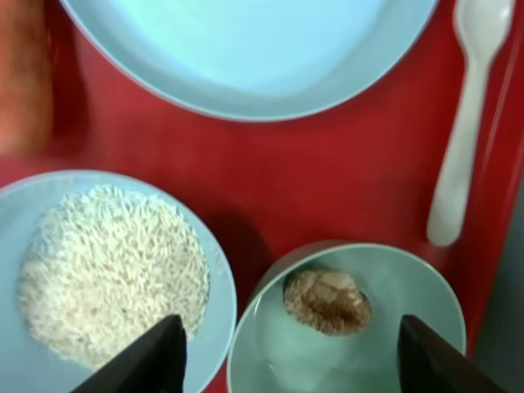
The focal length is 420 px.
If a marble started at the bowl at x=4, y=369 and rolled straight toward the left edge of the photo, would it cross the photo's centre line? no
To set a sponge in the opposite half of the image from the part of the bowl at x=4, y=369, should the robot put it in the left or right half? right
